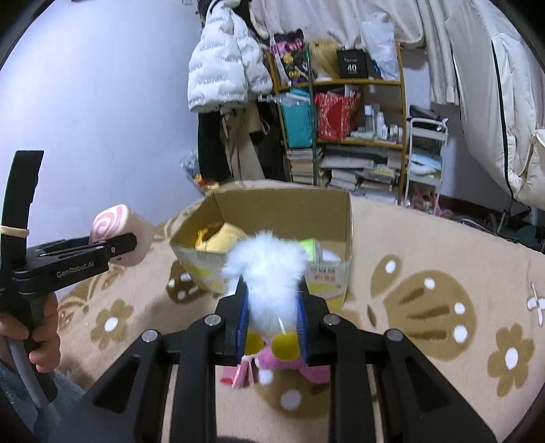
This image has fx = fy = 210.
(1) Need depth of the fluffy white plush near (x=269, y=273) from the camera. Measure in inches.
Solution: The depth is 4.4 inches.
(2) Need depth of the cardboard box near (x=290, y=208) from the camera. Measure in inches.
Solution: The depth is 14.0 inches.
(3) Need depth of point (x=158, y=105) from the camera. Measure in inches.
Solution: The depth is 40.3 inches.
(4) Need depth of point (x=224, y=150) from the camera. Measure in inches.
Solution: The depth is 47.1 inches.
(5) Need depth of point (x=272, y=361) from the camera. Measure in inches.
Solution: The depth is 8.1 inches.
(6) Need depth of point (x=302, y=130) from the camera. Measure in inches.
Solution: The depth is 40.9 inches.
